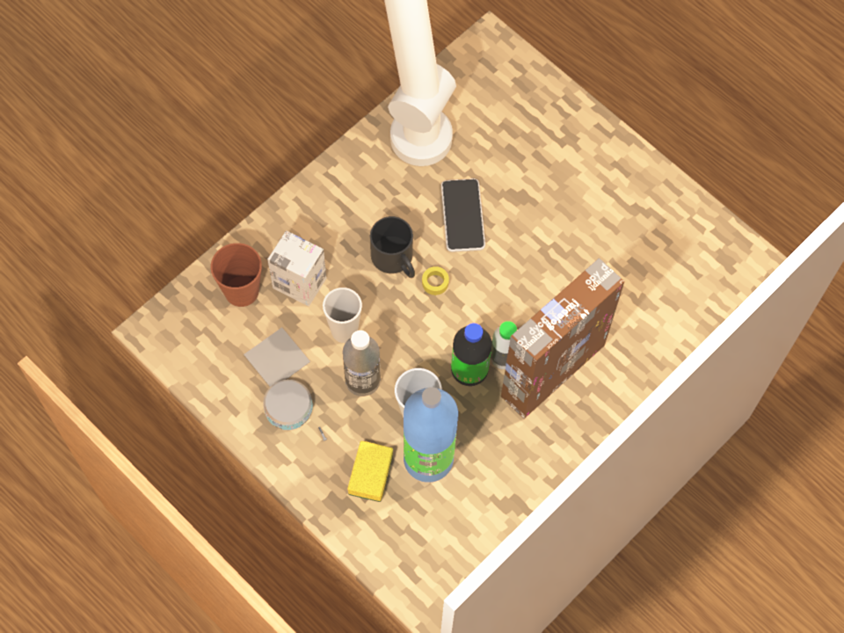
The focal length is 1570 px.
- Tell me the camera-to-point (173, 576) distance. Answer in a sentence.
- The depth of point (173, 576) is 333 cm.
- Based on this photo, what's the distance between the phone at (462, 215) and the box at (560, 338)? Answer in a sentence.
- Between the phone at (462, 215) and the box at (560, 338), the distance is 47 cm.
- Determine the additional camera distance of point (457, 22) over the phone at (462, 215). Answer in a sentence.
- The depth gap between the phone at (462, 215) and the farther point (457, 22) is 104 cm.
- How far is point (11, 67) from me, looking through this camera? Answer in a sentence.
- Point (11, 67) lies at roughly 390 cm from the camera.
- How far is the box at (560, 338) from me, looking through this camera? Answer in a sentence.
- Seen from the camera, the box at (560, 338) lies at a depth of 254 cm.
